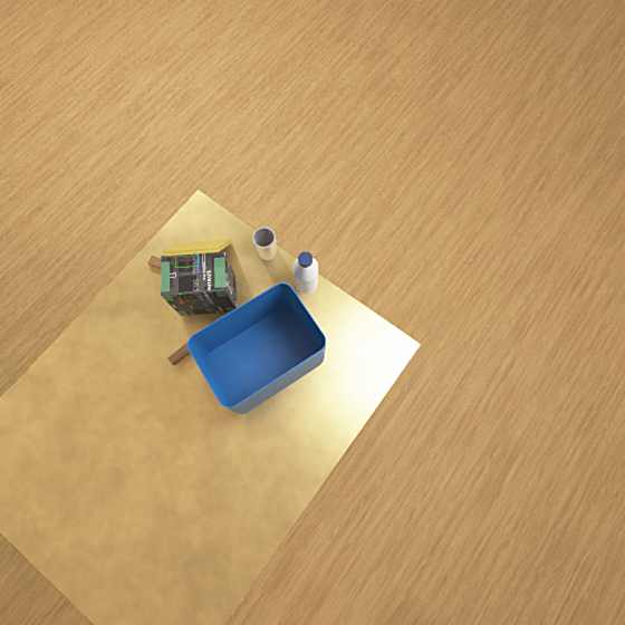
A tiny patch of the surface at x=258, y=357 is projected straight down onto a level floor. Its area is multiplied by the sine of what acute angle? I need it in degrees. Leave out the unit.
90
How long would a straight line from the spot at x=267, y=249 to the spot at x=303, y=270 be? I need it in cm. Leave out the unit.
12.2
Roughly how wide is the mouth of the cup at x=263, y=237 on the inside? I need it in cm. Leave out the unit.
4.5
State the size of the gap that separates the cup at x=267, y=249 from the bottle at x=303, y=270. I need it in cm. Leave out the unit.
7.2
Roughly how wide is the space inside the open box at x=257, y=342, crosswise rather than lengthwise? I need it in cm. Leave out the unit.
15.5
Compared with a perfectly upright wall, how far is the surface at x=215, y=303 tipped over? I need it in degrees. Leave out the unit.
0
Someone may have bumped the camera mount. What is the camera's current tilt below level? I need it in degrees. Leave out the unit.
73
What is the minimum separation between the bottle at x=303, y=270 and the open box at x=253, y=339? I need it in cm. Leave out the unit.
4.0
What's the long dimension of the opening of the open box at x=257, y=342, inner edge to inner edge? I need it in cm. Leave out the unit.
22.5
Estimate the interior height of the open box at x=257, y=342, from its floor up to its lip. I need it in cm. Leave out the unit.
14.8
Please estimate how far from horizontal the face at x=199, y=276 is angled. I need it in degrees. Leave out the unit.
0
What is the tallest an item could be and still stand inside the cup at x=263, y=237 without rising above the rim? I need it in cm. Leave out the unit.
7.1
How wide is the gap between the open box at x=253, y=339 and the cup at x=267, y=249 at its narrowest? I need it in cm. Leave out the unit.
11.7
